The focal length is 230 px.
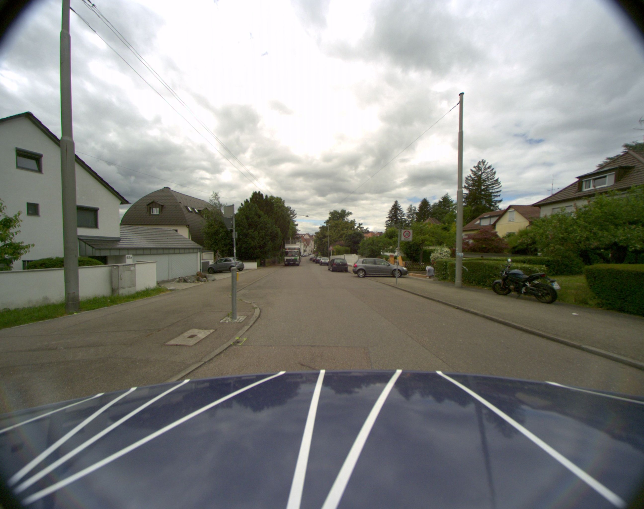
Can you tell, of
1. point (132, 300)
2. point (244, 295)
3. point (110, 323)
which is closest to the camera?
point (110, 323)

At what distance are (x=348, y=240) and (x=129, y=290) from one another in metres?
41.5

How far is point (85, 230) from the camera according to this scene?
44.7 feet

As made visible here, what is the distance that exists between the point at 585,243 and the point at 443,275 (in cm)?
691

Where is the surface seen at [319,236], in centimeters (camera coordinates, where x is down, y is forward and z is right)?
(-566, 6271, -101)

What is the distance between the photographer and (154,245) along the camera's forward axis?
1720 cm

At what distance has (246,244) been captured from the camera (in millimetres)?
27877

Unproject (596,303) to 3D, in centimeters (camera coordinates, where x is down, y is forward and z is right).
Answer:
(133, 640, 773)

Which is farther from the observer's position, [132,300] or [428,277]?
[428,277]

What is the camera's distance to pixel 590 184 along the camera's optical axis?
2260 centimetres

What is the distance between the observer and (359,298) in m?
8.71

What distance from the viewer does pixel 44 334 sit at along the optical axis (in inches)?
189

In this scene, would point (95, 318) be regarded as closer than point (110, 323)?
No

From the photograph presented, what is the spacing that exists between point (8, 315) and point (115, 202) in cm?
1181

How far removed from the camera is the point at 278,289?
36.8 feet

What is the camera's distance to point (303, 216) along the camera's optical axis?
2783cm

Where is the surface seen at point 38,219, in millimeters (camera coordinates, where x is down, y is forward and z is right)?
(-1940, 11845, -14902)

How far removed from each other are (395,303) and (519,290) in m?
4.07

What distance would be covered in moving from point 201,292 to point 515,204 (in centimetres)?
4563

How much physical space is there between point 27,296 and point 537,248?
18.0 metres

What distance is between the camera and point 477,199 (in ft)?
217

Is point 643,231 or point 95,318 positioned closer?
point 95,318

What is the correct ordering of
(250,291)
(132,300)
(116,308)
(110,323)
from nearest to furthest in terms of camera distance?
(110,323)
(116,308)
(132,300)
(250,291)
